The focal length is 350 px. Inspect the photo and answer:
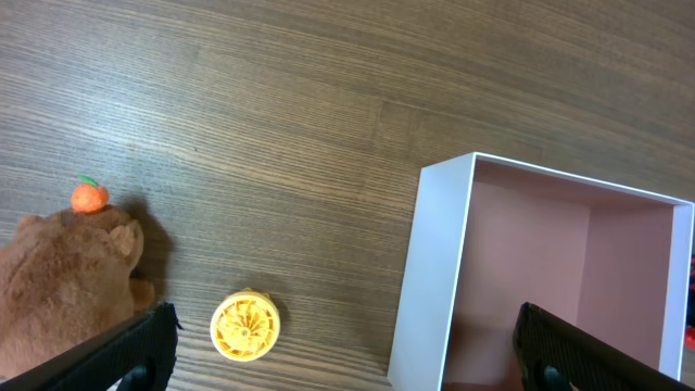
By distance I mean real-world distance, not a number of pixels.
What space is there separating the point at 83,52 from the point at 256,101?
13.9cm

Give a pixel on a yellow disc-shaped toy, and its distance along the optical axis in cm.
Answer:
(247, 325), 26.6 cm

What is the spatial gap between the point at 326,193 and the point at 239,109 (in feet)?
0.34

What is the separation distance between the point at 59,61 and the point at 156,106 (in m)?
0.08

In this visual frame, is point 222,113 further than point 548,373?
Yes

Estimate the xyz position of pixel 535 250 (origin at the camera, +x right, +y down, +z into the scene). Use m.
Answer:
(0.184, 0.053, 0.343)

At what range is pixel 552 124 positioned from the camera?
1.165 ft

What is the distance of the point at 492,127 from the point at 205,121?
0.26 meters

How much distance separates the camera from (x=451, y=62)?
0.34 meters

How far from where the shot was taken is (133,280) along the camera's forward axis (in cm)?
26.1

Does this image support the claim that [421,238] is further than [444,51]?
No

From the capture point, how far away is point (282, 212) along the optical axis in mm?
300

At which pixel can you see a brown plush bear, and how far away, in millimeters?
(60, 284), 199 millimeters

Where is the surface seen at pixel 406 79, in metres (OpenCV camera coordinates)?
(0.054, -0.109, 0.328)

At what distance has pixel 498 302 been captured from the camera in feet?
1.09

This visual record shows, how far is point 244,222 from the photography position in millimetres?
294

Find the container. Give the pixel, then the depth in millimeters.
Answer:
[429,277], 264 millimeters

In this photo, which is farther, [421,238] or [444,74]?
[444,74]

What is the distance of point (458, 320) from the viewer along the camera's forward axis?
0.33m

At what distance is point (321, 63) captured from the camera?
12.36 inches
